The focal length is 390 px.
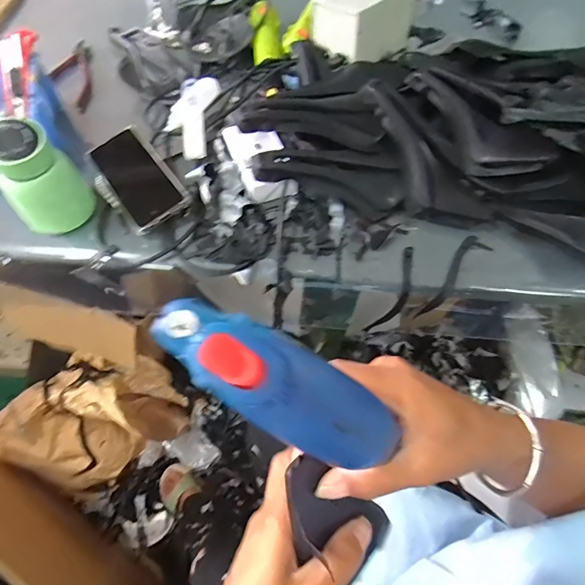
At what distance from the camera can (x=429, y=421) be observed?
213mm

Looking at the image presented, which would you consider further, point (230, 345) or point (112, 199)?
point (112, 199)

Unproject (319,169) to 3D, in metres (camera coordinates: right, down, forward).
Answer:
(0.035, -0.161, 0.514)

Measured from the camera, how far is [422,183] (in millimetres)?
522

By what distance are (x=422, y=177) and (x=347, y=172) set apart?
9.9cm

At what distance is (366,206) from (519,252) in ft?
0.67

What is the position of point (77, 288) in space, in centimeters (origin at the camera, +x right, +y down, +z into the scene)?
(-43.2, -0.9, 79.1)

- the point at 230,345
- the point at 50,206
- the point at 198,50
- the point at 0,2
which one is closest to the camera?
the point at 230,345

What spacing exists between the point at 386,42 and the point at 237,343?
0.71 m

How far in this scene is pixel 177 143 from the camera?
0.57 meters

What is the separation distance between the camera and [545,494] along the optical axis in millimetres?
296

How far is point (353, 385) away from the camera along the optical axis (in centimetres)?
18.2

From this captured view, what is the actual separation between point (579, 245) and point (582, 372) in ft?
2.83

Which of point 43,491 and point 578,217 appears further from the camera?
point 43,491

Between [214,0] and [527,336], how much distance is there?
107.2 cm

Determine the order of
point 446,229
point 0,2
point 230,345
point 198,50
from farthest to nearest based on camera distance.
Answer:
point 0,2
point 198,50
point 446,229
point 230,345

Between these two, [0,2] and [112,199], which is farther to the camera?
[0,2]

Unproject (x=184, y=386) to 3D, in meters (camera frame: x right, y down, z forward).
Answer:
(-0.285, 0.247, 1.036)

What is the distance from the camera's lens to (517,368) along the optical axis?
43.03 inches

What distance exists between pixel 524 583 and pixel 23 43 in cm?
82.5

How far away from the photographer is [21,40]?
21.46 inches

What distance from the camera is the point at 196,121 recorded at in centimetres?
55.1

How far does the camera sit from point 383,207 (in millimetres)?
521
